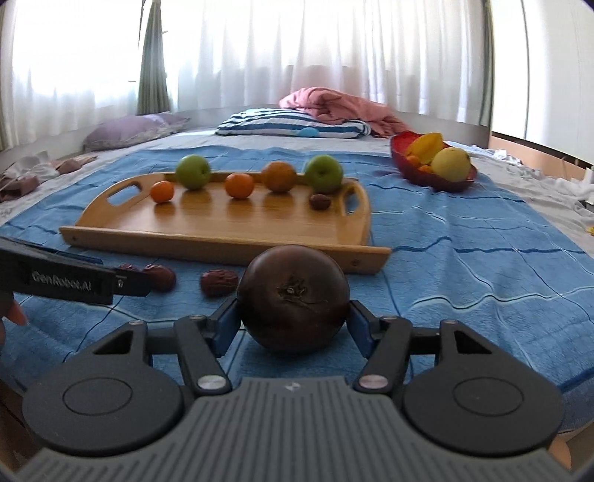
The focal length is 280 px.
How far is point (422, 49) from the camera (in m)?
1.329
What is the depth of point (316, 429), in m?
0.042
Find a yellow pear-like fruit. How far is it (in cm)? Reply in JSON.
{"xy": [450, 164], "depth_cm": 47.4}
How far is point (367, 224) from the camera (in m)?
0.261
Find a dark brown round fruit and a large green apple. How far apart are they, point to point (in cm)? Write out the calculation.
Dark brown round fruit: at (293, 291), depth ≈ 11.8 cm
Large green apple: at (322, 173), depth ≈ 39.1 cm
Difference in the image plane ≈ 12.2 cm
Depth difference = 39.1 − 11.8 = 27.3 cm
Distance = √(difference in the image plane² + depth difference²) = √(12.2² + 27.3²) = 29.9 cm
